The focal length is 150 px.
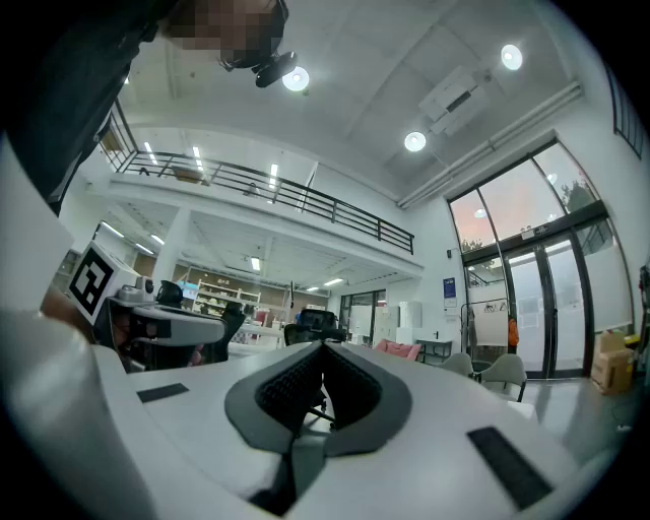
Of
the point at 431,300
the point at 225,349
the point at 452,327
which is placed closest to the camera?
the point at 225,349

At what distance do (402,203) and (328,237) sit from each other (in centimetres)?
311.2

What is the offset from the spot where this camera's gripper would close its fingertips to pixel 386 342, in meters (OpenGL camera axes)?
(0.889, -1.114, -1.870)

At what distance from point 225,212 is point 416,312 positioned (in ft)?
15.377

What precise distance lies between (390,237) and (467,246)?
1.956 meters

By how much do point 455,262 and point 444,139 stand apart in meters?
3.185

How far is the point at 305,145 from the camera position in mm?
3410

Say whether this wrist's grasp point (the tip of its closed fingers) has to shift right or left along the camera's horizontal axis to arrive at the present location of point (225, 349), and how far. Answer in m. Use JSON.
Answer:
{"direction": "left", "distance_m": 1.133}

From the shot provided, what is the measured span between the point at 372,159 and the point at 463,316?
15.880ft

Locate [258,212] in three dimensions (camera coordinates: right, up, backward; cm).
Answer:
(-118.2, 87.5, -249.2)

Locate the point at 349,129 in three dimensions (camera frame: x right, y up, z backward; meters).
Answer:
(0.662, 3.622, -3.353)

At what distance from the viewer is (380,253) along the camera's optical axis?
330.4cm

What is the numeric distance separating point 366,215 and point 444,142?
3010 millimetres

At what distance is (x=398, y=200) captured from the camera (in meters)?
4.444

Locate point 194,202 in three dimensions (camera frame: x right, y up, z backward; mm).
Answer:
(-2309, 1054, -2097)

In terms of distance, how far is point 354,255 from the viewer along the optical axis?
3.060 meters

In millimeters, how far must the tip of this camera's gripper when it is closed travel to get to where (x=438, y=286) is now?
4182

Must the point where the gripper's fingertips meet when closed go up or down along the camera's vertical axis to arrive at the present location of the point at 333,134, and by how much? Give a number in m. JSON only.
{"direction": "up", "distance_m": 3.656}

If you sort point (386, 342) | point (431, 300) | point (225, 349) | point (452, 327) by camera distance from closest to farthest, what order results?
point (225, 349) → point (386, 342) → point (452, 327) → point (431, 300)

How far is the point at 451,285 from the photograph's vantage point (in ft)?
9.504

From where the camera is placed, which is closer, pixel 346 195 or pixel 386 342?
pixel 386 342

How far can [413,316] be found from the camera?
3.356 meters

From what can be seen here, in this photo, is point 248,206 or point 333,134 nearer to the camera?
point 248,206

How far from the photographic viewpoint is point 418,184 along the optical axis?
13.438ft

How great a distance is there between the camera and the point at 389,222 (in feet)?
12.691

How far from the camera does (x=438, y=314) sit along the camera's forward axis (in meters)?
3.035
